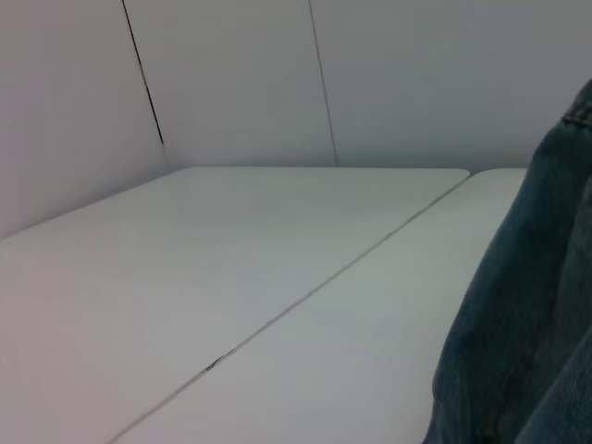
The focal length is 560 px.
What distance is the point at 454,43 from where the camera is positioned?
0.689m

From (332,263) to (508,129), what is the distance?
32.5 centimetres

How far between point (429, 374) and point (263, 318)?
150 millimetres

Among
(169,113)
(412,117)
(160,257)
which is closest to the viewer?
(160,257)

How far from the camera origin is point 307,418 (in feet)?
1.062

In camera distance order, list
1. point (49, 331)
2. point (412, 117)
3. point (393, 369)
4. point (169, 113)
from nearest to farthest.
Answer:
point (393, 369) → point (49, 331) → point (412, 117) → point (169, 113)

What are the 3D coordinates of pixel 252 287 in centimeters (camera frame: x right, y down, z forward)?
(-3.3, 5.6, 50.7)

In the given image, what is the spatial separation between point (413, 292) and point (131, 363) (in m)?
0.220

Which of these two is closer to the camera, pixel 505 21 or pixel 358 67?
pixel 505 21

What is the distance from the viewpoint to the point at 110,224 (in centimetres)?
80.8

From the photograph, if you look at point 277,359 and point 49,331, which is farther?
point 49,331

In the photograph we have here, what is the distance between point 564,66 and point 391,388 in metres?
0.476

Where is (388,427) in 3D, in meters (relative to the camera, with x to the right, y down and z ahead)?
(0.053, 0.109, 0.304)

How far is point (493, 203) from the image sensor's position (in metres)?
0.584

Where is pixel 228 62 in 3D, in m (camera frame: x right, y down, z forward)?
(-0.099, -0.260, 0.905)

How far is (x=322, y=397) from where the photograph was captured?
0.339 m

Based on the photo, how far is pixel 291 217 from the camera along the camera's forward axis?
67.0 cm

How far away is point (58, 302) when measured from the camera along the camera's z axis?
0.567 metres

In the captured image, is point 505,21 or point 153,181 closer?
point 505,21

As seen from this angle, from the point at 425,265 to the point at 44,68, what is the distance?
70.0 centimetres

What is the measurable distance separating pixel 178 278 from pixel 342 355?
238mm

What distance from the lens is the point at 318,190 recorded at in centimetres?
75.8

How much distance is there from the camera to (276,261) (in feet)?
1.813
